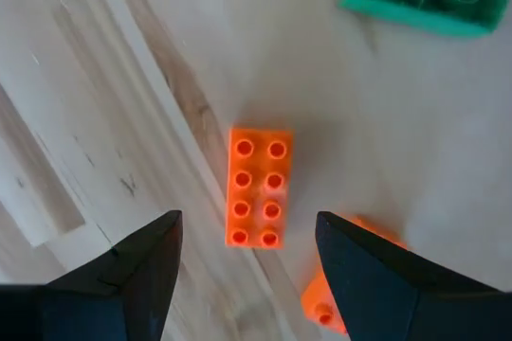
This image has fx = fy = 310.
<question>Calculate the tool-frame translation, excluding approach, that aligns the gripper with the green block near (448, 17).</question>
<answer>right 89 mm, up 74 mm</answer>
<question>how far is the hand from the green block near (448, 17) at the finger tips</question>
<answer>roughly 128 mm</answer>
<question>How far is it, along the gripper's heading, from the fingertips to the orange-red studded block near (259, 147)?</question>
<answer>roughly 53 mm</answer>
